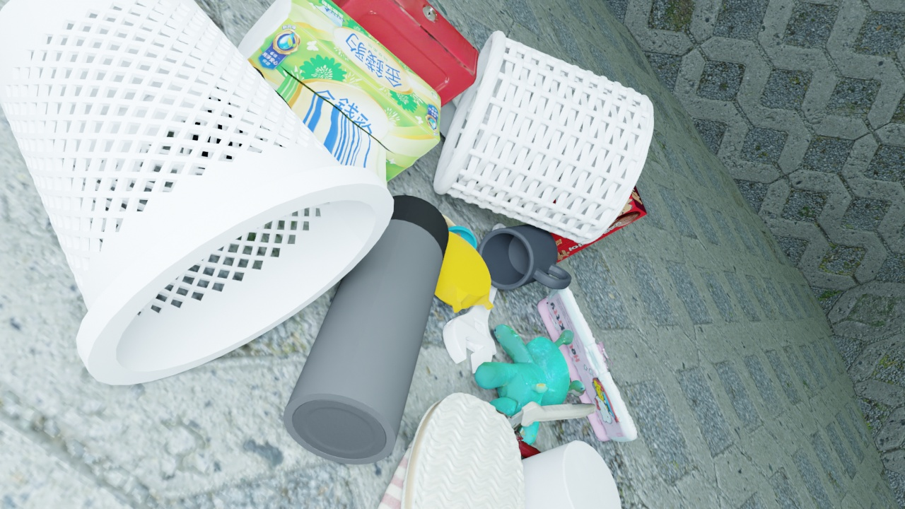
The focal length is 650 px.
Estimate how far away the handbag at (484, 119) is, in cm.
85.2
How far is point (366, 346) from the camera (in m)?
0.509
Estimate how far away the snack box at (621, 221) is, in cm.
95.1
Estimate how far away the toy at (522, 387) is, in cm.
69.4
